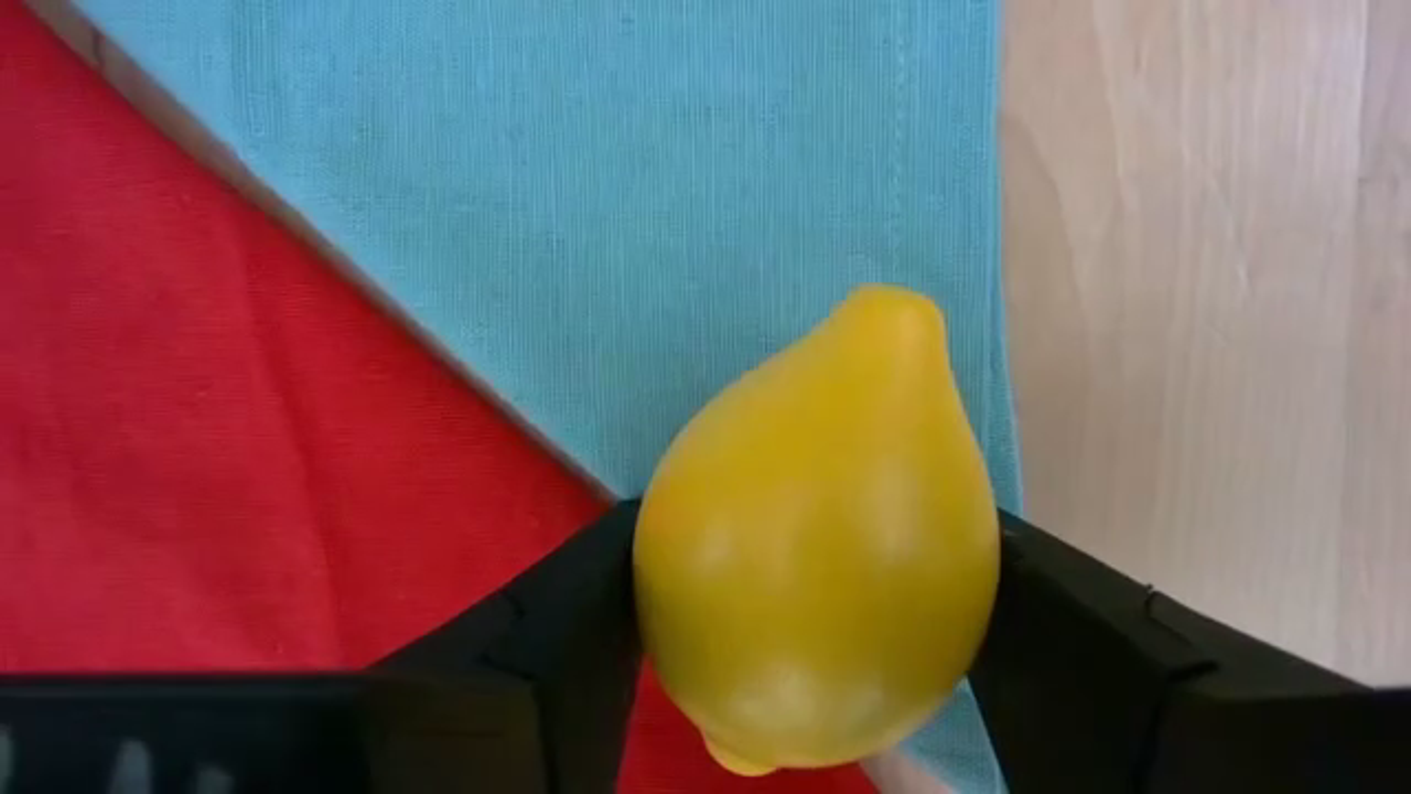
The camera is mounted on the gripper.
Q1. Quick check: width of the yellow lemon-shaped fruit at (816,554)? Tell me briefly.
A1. The yellow lemon-shaped fruit at (816,554) measures 4.1 centimetres across.

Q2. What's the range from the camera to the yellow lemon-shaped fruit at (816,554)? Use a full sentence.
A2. From where the picture was taken, the yellow lemon-shaped fruit at (816,554) is about 7.1 centimetres away.

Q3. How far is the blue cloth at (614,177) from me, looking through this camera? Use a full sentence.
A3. The blue cloth at (614,177) lies at roughly 9.7 centimetres from the camera.

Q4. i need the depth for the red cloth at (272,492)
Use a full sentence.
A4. Seen from the camera, the red cloth at (272,492) lies at a depth of 10.8 centimetres.

